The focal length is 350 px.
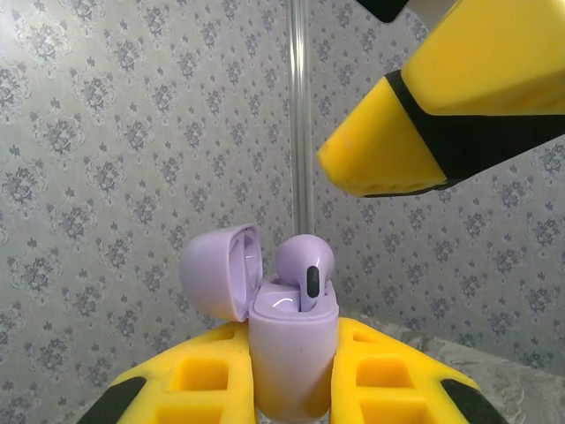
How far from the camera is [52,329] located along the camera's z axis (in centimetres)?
51.9

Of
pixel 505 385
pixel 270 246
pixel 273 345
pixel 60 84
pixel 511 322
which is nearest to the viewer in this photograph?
pixel 273 345

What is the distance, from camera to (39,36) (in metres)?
0.486

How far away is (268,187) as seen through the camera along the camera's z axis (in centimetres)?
86.9

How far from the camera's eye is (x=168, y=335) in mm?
680

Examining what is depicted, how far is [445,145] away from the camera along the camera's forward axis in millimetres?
137

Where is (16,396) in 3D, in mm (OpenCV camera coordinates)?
(-377, 262, 490)

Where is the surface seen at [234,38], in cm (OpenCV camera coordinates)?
(-10.0, -37.4, 74.2)

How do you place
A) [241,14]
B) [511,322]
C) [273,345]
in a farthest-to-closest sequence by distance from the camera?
[241,14] > [511,322] > [273,345]

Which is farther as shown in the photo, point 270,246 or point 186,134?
point 270,246

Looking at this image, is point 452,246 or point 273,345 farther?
point 452,246

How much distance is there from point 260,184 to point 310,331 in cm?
78.3

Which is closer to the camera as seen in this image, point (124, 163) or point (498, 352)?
point (124, 163)

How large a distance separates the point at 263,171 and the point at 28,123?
48.2 centimetres

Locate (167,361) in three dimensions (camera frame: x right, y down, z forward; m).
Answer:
(-0.023, 0.030, 0.069)

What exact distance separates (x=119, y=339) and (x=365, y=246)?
584mm

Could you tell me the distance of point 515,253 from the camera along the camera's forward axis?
665 millimetres

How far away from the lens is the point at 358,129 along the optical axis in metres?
0.137

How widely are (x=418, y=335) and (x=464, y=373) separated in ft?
0.423

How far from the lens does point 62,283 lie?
1.722ft

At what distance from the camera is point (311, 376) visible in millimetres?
70

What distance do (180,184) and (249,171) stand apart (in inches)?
7.43

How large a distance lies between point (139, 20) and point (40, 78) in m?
0.195
